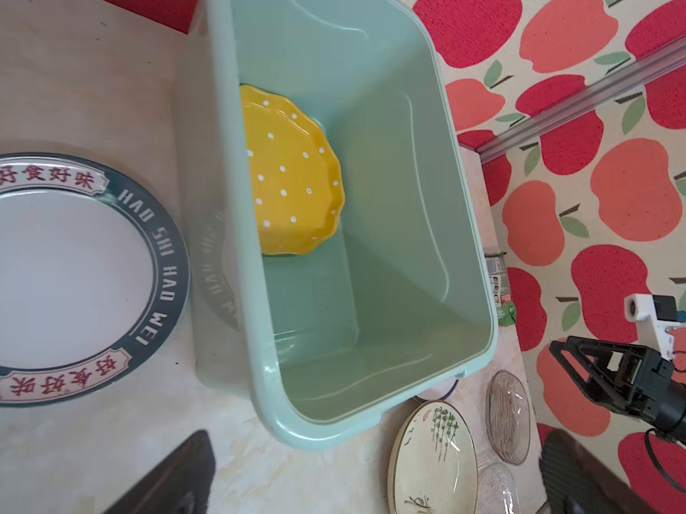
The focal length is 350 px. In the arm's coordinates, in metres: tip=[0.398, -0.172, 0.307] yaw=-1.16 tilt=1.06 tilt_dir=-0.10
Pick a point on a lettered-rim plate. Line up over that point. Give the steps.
Lettered-rim plate: pixel (10, 390)
Spot straight below the gripper: (147, 418)
Offset right in the picture ≈ -0.088 m
Offset up in the picture ≈ 0.018 m
Picture right, in the arm's axes = (cos(yaw), sin(yaw)) = (cos(-1.16), sin(-1.16)) = (0.399, -0.917)
Picture up, in the arm's axes = (-sin(yaw), cos(yaw)) = (0.917, 0.399)
Move = offset right × picture right + offset up × picture up = -0.088 × (0.399, -0.917) + 0.018 × (0.917, 0.399) = (-0.019, 0.088) m
Goal = tip + move = (0.398, -0.172) + (-0.019, 0.088) = (0.379, -0.084) m
Distance to move = √((-0.019)² + 0.088²) = 0.090 m
Lined up before the move (within 0.02 m)? 0.090 ≥ 0.02, so no
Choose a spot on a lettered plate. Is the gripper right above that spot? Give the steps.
Lettered plate: pixel (38, 260)
Spot straight below the gripper: (147, 418)
Offset right in the picture ≈ -0.099 m
Offset up in the picture ≈ 0.108 m
Picture right, in the arm's axes = (cos(yaw), sin(yaw)) = (cos(-1.16), sin(-1.16)) = (0.399, -0.917)
Picture up, in the arm's axes = (-sin(yaw), cos(yaw)) = (0.917, 0.399)
Move = offset right × picture right + offset up × picture up = -0.099 × (0.399, -0.917) + 0.108 × (0.917, 0.399) = (0.060, 0.134) m
Goal = tip + move = (0.398, -0.172) + (0.060, 0.134) = (0.458, -0.038) m
Distance to move = √(0.060² + 0.134²) = 0.147 m
Lined up (within 0.02 m)? 0.147 ≥ 0.02, so no
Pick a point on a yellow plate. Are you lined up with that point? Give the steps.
Yellow plate: pixel (298, 192)
Spot straight below the gripper: (147, 418)
Offset right in the picture ≈ 0.110 m
Offset up in the picture ≈ 0.240 m
Picture right, in the arm's axes = (cos(yaw), sin(yaw)) = (cos(-1.16), sin(-1.16)) = (0.399, -0.917)
Picture up, in the arm's axes = (-sin(yaw), cos(yaw)) = (0.917, 0.399)
Move = offset right × picture right + offset up × picture up = 0.110 × (0.399, -0.917) + 0.240 × (0.917, 0.399) = (0.264, -0.005) m
Goal = tip + move = (0.398, -0.172) + (0.264, -0.005) = (0.662, -0.177) m
Distance to move = √(0.264² + (-0.005)²) = 0.264 m
Lined up (within 0.02 m)? 0.264 ≥ 0.02, so no
